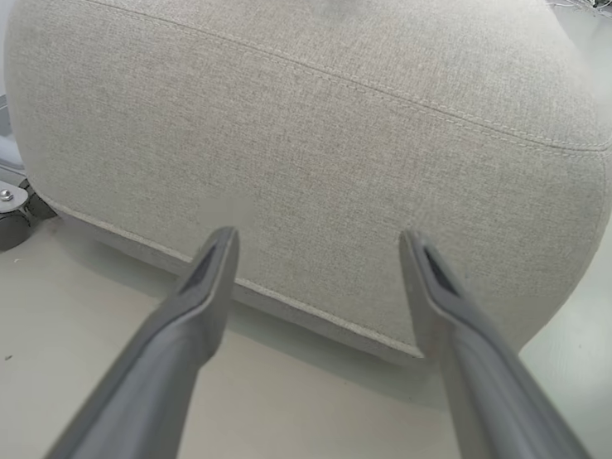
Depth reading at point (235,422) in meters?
0.411 m

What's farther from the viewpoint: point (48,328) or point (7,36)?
point (48,328)

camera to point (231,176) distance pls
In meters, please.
0.316 m

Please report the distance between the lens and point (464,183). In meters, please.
0.276 m

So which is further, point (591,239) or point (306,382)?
point (306,382)

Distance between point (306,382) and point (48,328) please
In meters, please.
0.289 m

